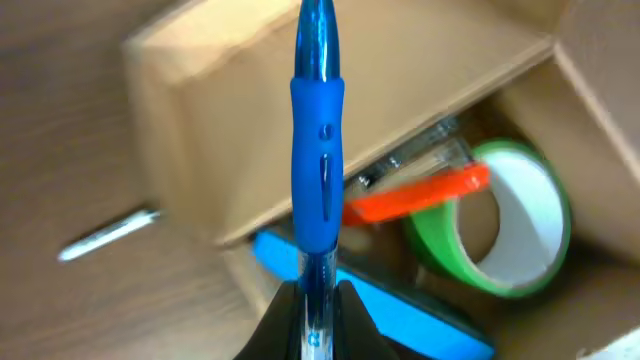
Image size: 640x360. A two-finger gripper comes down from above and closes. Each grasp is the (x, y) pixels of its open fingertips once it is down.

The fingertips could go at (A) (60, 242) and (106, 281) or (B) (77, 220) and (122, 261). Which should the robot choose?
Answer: B

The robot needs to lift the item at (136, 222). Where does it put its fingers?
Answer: [[102, 216], [117, 252]]

